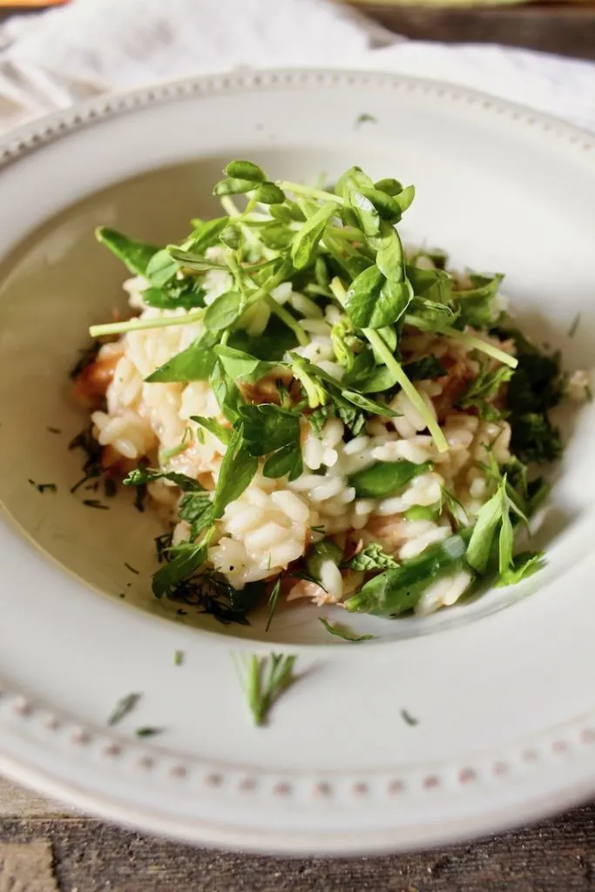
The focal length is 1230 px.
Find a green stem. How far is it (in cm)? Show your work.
Location: (399, 375)
Edge pixels: (333, 280), (447, 451)
Apparent size = sqrt((447 - 333)^2 + (451 - 280)^2) = 206 px
Actual size: about 5.4 cm
Depth = focal length * actual size / apparent size = 1230 * 5.4 / 206 = 32.2 cm
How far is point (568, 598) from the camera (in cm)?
29.1
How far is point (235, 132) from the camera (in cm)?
42.1
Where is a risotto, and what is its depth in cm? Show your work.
Location: (322, 404)
Edge pixels: (101, 239), (540, 554)
Apparent size = sqrt((540 - 101)^2 + (554 - 239)^2) = 540 px
Actual size: about 14.7 cm
Depth = focal length * actual size / apparent size = 1230 * 14.7 / 540 = 33.5 cm
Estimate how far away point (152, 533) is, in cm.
35.3
